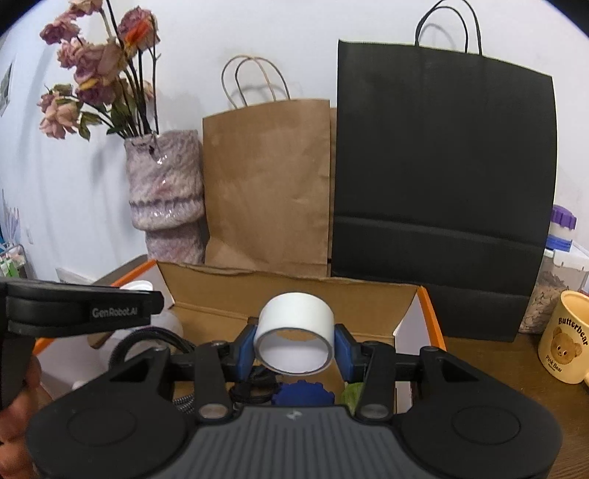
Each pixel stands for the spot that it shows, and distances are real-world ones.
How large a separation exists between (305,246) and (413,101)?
0.222 meters

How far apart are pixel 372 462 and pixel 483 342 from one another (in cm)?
32.0

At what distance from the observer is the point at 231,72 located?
0.356 metres

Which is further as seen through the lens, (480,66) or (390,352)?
(480,66)

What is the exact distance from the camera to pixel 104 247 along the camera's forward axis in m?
0.652

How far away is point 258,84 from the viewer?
0.356 meters

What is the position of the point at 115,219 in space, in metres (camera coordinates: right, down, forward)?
(-0.467, -0.120, 0.589)

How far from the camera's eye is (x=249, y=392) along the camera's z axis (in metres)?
0.217

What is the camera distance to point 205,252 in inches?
17.17

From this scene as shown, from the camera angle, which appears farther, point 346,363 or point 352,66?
point 352,66

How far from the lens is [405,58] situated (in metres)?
0.202

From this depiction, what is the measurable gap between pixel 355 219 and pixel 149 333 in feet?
0.769

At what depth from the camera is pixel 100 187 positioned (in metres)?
0.567

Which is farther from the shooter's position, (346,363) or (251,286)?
(251,286)

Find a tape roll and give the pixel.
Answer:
[294, 337]

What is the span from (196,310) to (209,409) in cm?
31.0

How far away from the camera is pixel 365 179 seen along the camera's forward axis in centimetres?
26.5

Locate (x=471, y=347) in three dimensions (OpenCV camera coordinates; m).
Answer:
(0.207, 0.096, 0.265)
